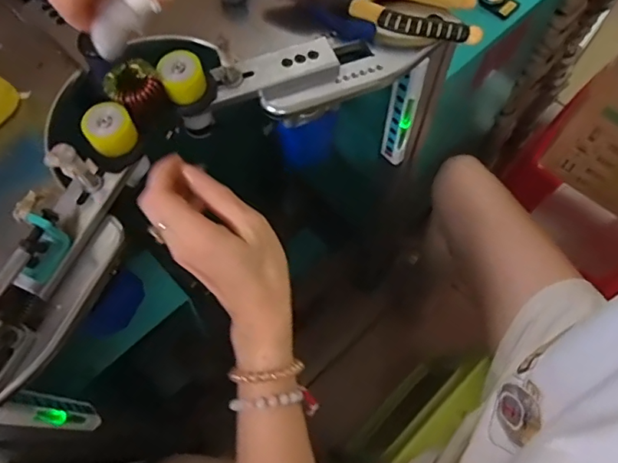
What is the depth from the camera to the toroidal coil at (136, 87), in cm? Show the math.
Edges: (113, 66), (160, 112)
Actual size parallel to the image plane ≈ 5.3 cm
Size in pixels = √((160 − 113)² + (112 − 66)²) = 66 px
Focal length ≈ 510 px
Depth = focal length × actual size ÷ size in pixels = 510 × 5.3 ÷ 66 = 41.0 cm
